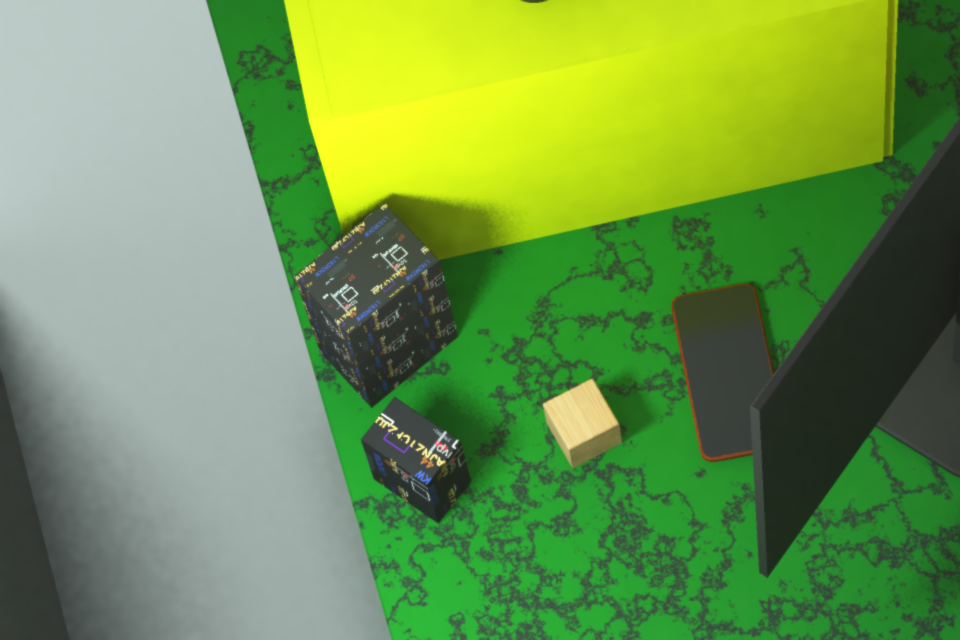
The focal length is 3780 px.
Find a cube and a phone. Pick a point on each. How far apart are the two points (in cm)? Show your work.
Cube: at (582, 423), depth ≈ 310.7 cm
Phone: at (722, 365), depth ≈ 315.7 cm
Offset across the image ≈ 12.7 cm
Depth offset = 315.7 - 310.7 = 5.0 cm
Total distance = √(offset across the image² + depth offset²) = √(12.7² + 5.0²) = 13.6 cm
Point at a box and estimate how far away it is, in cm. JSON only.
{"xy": [377, 304], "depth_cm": 303.2}
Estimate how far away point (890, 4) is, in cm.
296.3
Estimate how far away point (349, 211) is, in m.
3.100
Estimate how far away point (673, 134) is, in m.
3.091
